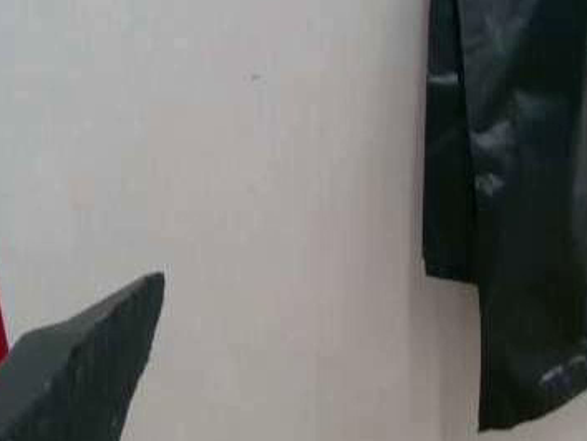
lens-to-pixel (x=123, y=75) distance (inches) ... 20.6
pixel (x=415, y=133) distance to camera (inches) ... 21.6
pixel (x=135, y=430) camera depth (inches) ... 24.3
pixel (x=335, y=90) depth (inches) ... 21.0
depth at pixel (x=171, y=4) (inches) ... 20.1
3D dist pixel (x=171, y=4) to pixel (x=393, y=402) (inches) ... 15.8
